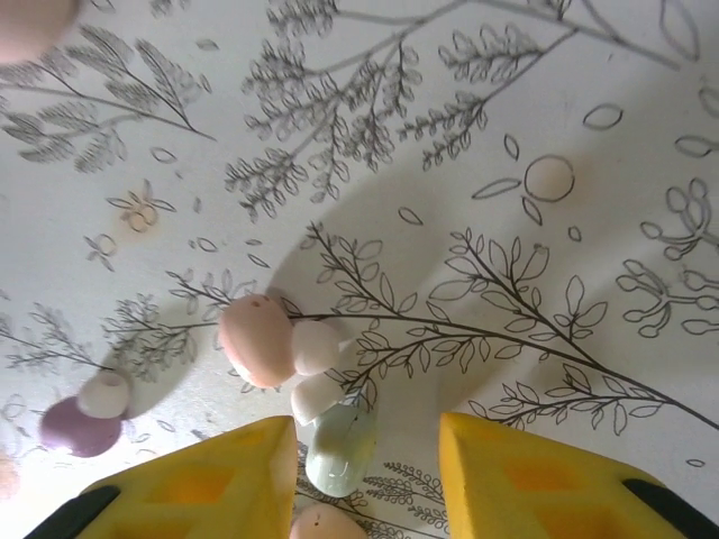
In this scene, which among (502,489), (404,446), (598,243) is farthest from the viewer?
(404,446)

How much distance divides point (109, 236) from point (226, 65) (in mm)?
54

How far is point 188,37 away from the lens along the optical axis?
9.7 centimetres

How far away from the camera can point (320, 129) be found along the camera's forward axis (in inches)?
3.68

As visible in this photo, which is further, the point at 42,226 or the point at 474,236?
the point at 42,226

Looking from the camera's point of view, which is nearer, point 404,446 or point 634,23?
point 634,23

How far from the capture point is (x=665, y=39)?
74 mm

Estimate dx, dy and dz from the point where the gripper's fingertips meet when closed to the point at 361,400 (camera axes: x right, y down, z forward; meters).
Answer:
(-0.002, -0.004, 0.012)

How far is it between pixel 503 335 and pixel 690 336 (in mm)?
34

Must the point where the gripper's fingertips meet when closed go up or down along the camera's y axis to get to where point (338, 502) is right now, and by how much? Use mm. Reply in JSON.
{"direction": "down", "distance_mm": 25}

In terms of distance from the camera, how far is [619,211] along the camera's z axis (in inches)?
3.22

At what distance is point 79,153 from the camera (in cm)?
11.1

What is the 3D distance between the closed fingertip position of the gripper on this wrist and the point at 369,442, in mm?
13

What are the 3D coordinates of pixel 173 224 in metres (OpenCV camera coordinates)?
(-0.047, -0.011, 0.108)

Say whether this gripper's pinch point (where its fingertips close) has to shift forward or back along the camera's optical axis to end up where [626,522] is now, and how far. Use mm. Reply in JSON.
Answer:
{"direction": "back", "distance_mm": 39}

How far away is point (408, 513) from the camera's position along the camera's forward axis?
4.26 inches

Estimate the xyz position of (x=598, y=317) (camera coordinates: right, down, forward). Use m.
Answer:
(0.047, 0.010, 0.087)

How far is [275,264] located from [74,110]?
65 mm

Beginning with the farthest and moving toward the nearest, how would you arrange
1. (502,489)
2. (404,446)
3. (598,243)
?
(404,446)
(598,243)
(502,489)

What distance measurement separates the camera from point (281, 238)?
10.1cm

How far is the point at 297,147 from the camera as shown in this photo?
96 mm

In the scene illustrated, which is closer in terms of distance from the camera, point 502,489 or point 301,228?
point 502,489

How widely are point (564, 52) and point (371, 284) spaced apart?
0.06m

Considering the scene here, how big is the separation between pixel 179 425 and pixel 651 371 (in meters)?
0.12

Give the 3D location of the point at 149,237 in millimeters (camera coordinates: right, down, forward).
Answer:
(-54, -8, 111)

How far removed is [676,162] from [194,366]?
0.12m

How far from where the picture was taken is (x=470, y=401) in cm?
9.8
